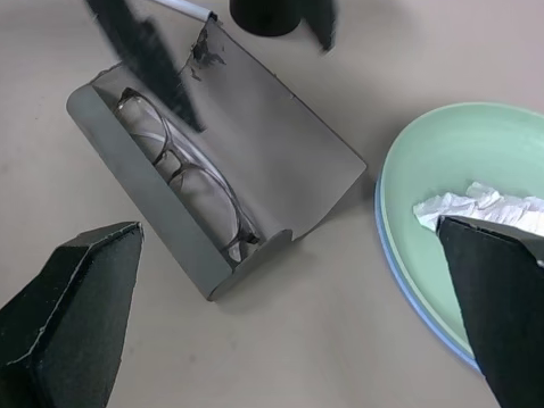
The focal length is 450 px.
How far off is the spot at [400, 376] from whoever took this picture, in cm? 24.5 cm
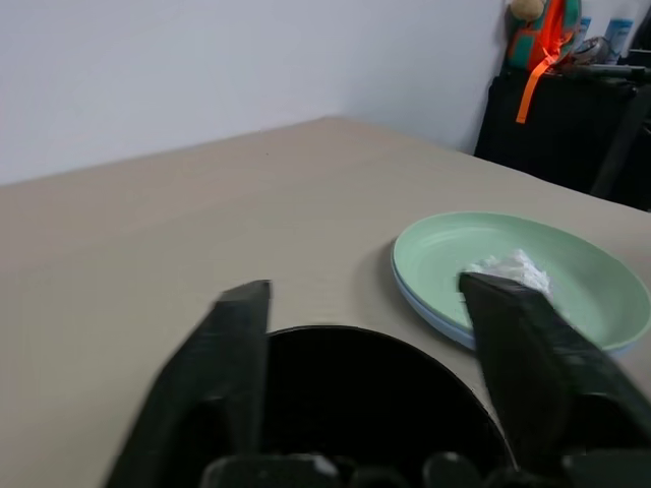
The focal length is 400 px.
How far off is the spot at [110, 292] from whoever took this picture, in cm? 32.6 cm
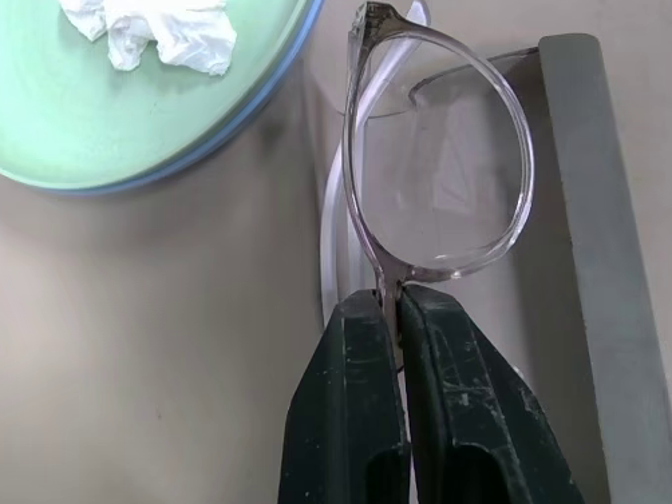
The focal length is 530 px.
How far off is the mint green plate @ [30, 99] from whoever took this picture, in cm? 23.3 cm
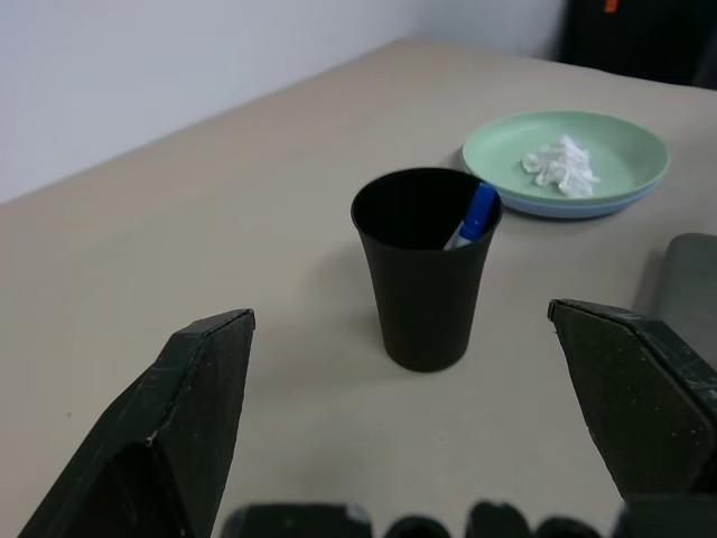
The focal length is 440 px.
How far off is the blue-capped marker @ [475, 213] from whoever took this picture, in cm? 24.6 cm
